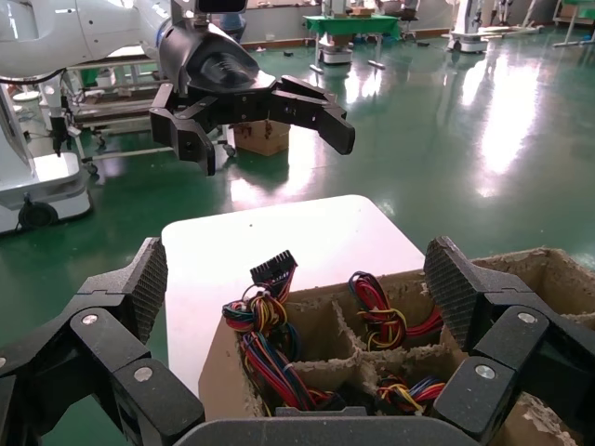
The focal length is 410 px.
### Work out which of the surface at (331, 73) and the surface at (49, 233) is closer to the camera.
It's the surface at (49, 233).

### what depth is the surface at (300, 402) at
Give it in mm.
I'd say 348 mm.

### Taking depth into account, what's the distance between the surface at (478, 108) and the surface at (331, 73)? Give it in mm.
About 1851 mm apart.

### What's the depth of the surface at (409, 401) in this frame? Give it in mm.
The surface at (409, 401) sits about 331 mm away.

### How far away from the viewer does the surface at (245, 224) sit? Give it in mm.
Maybe 1035 mm.

